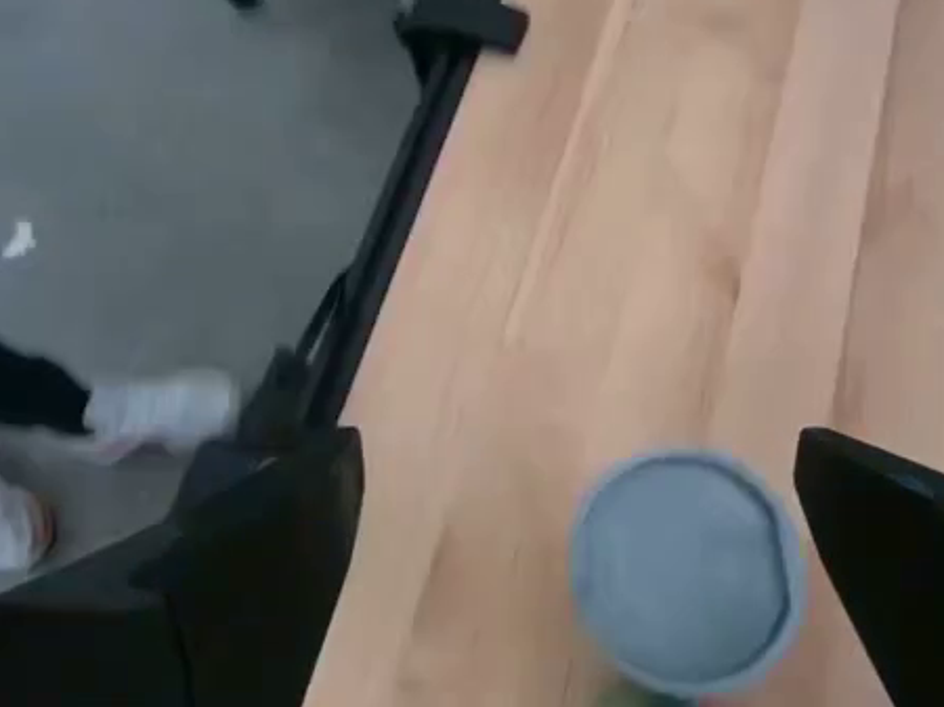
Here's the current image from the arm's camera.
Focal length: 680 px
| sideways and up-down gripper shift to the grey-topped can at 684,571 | 32 mm right; 68 mm down |
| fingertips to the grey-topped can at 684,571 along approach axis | 54 mm |
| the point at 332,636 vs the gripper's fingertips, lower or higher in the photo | lower |
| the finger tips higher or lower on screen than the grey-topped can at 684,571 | higher |
